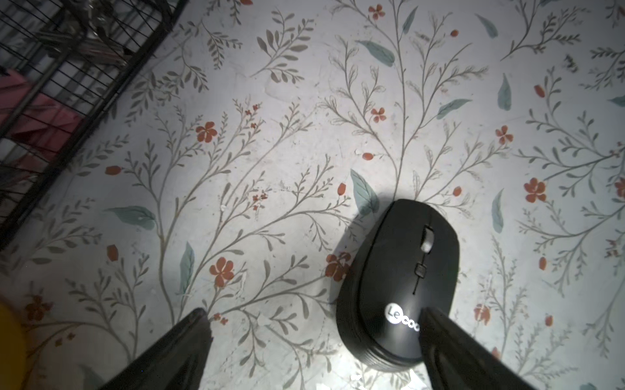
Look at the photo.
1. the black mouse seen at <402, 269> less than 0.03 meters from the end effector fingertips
no
